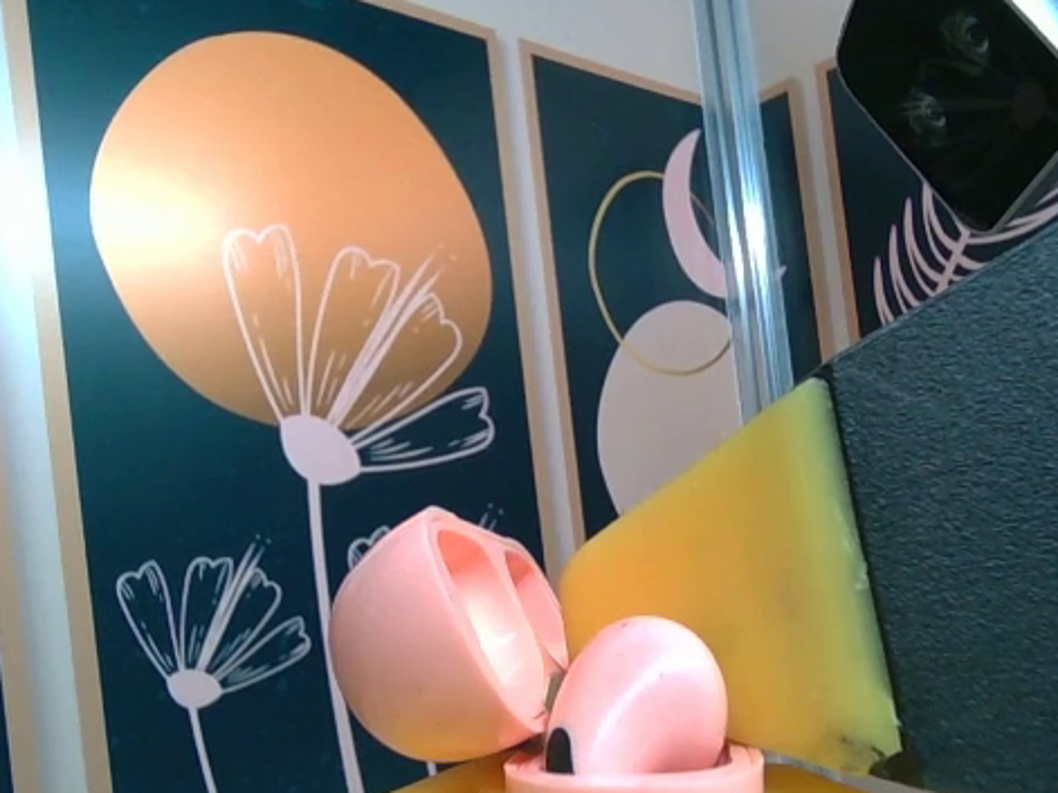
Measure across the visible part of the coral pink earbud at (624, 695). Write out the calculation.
True size ≈ 1.5 cm
Opposite edges: (558, 695), (726, 695)
Apparent size = 726 - 558 = 168 px
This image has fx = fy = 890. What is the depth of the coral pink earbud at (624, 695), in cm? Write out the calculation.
Depth = focal length · true size / apparent size = 890 · 1.5 / 168 = 7.9 cm
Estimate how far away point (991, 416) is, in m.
0.075
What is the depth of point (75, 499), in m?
0.474
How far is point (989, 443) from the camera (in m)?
0.075
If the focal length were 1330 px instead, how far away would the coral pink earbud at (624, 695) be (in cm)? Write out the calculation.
Depth = focal length · true size / apparent size = 1330 · 1.5 / 168 = 11.9 cm
